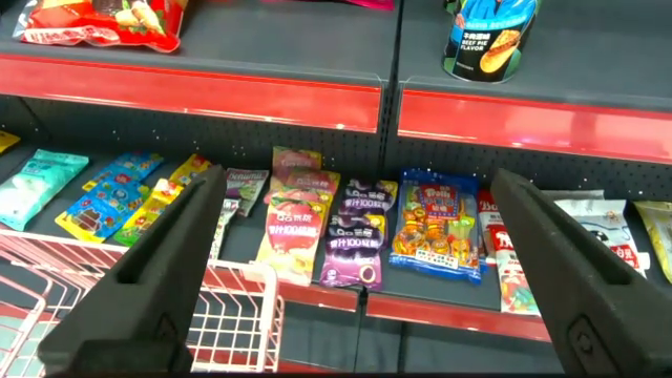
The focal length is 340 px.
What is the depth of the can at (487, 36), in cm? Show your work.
True size: about 5.8 cm
Opposite edges: (452, 28), (524, 45)
Size in the image = sqrt((524 - 452)^2 + (45 - 28)^2) = 74 px
Depth = focal length * true size / size in the image = 340 * 5.8 / 74 = 26.6 cm
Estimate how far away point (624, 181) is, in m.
0.70
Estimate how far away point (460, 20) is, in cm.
27.7
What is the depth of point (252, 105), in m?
0.32
